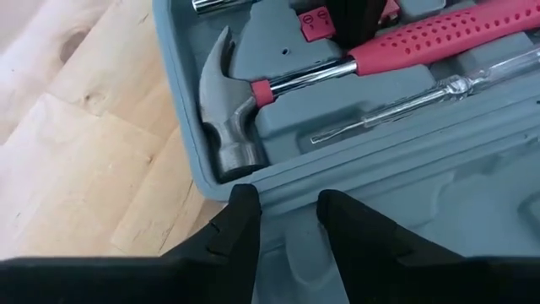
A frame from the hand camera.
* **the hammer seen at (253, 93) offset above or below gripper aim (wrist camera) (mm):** 40 up
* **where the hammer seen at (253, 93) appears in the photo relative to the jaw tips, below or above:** above
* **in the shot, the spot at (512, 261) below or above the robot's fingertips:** below
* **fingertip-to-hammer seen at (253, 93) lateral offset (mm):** 18 to the left
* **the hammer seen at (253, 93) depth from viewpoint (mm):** 115
